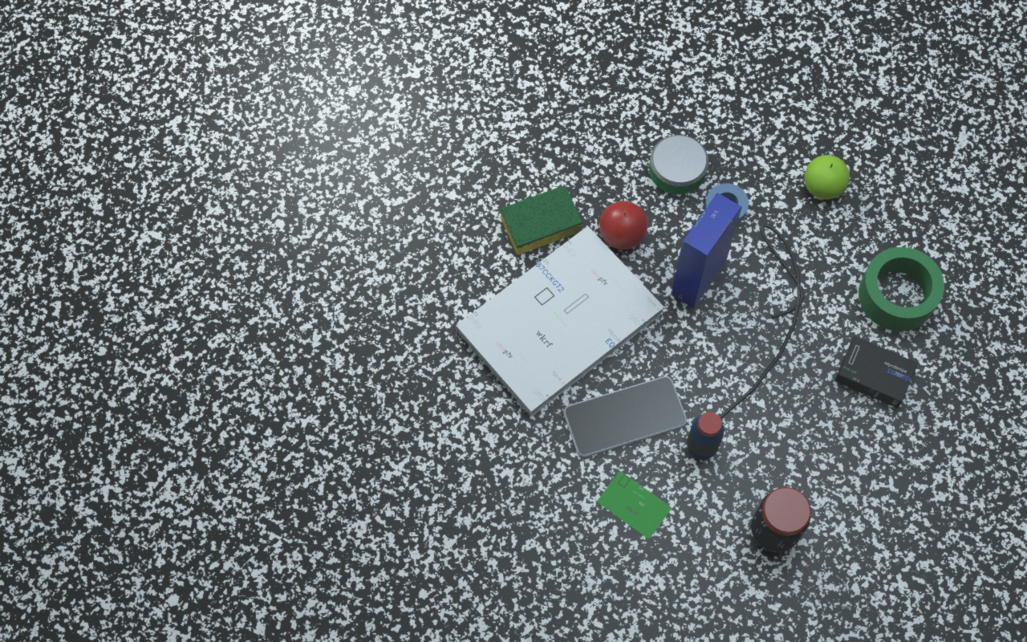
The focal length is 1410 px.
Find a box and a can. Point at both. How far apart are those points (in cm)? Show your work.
Box: at (876, 371), depth ~ 193.4 cm
Can: at (678, 164), depth ~ 205.4 cm
Difference in the image plane ~ 39.2 cm
Depth difference = 205.4 - 193.4 = 12.0 cm
Distance = sqrt(difference in the image plane**2 + depth difference**2) = sqrt(39.2**2 + 12.0**2) = 41.0 cm
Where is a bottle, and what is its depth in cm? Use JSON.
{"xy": [705, 436], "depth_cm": 185.0}
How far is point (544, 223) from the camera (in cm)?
202.6
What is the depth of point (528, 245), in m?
2.022
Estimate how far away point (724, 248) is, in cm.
194.3
